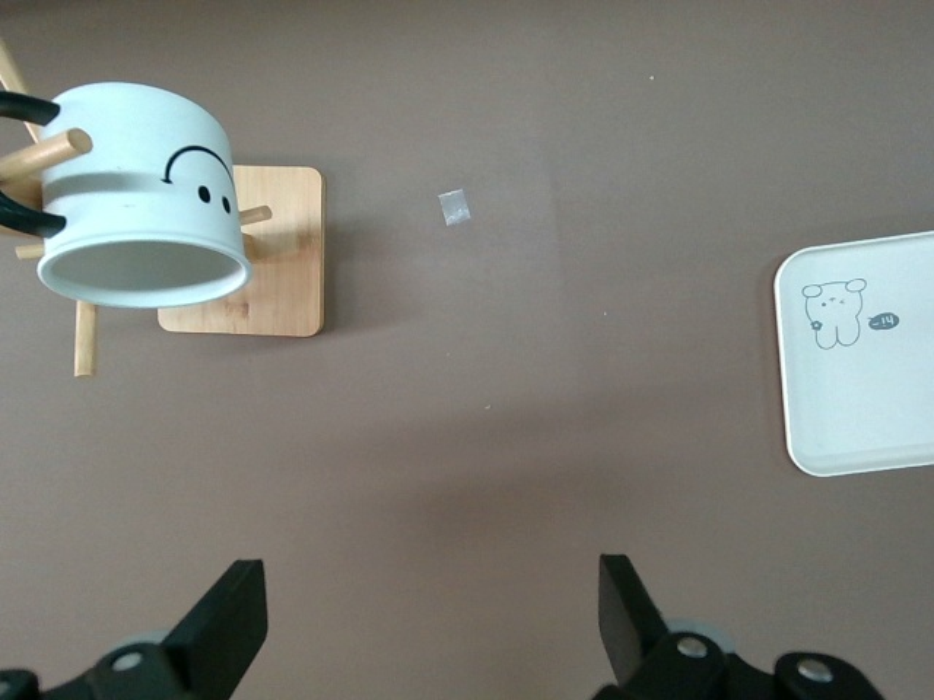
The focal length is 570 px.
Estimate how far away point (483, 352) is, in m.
0.55
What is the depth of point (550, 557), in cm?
56.3
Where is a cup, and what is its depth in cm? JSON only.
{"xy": [139, 203], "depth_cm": 25.5}
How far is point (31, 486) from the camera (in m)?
0.58
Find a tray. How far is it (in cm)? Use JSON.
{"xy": [861, 358], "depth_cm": 53.3}
